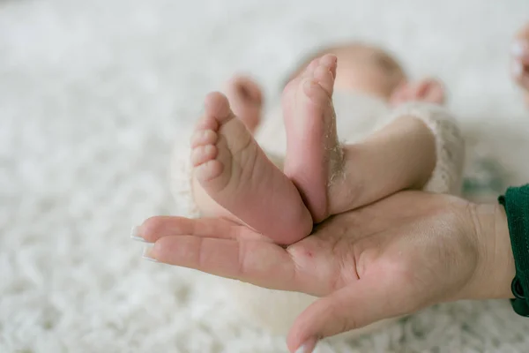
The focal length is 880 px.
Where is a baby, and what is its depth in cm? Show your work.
Position in the image: (314, 157)
Edges: (189, 215), (441, 91)
Size in the image = sqrt((441 - 189)**2 + (215 - 91)**2) = 281 px
Actual size ~ 16.0 cm
Distance from the camera = focal length * actual size / size in the image = 880 * 16.0 / 281 = 50.1 cm
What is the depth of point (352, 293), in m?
0.438
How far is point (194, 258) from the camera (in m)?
0.448
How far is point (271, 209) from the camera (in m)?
0.462
